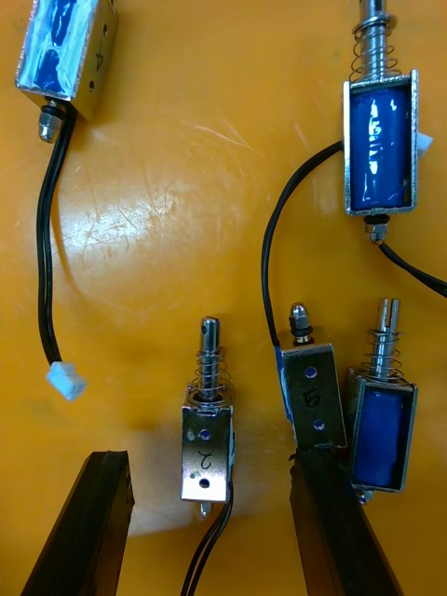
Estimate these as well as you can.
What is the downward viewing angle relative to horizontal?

about 79°

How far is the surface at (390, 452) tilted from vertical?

about 84°

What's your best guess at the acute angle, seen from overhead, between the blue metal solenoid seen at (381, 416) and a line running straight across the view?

about 86°

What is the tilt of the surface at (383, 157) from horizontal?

about 14°

